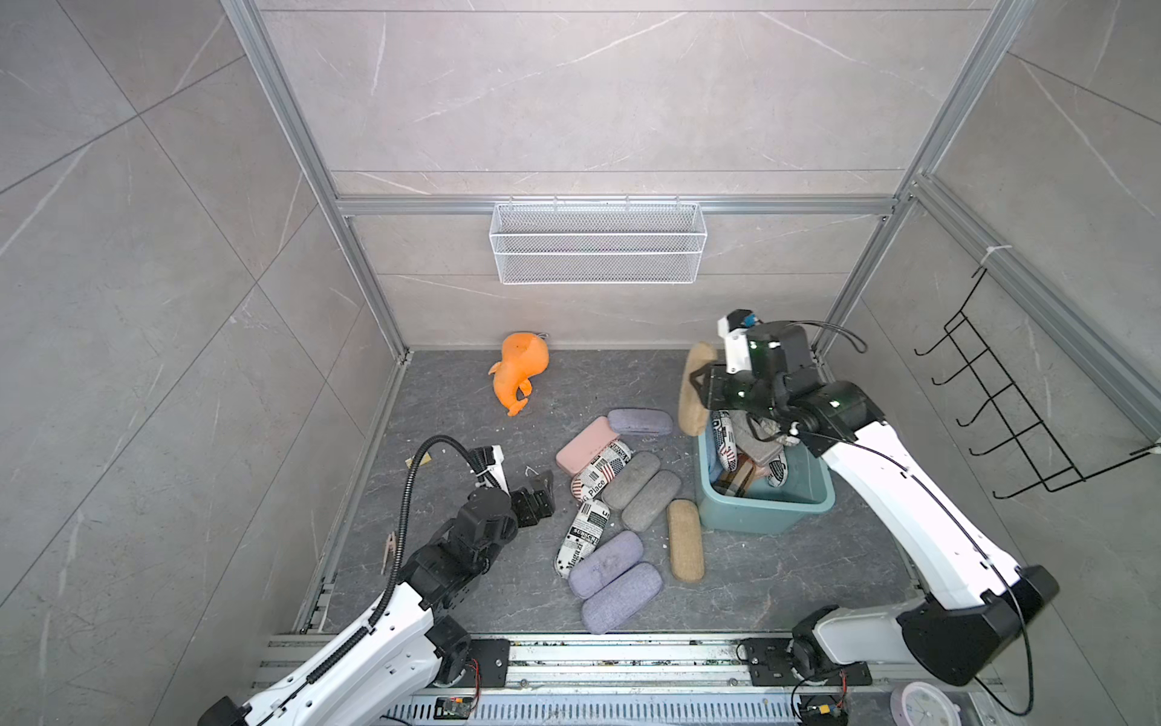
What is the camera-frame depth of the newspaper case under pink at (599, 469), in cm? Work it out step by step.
Opposite edges: (573, 495), (625, 443)
Physical size ≈ 16.4 cm
Size in pixels = √((625 − 573)² + (495 − 443)²) = 74 px
Focal length ≈ 440 px
Distance = focal length × physical size / size in pixels = 440 × 16.4 / 74 = 97.5 cm
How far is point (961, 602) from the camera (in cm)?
40.9
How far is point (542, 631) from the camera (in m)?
0.794
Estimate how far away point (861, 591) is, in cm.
83.0
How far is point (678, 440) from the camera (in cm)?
105.0
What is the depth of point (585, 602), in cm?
79.5
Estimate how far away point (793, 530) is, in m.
0.902
